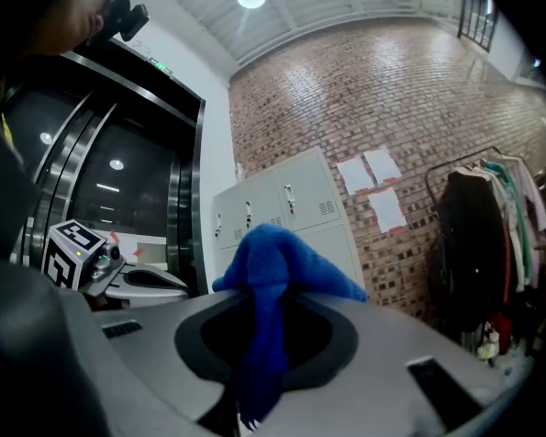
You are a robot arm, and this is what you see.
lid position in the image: No lid in this image.
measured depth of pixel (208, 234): 1.022 m.
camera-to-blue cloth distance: 0.090 m.
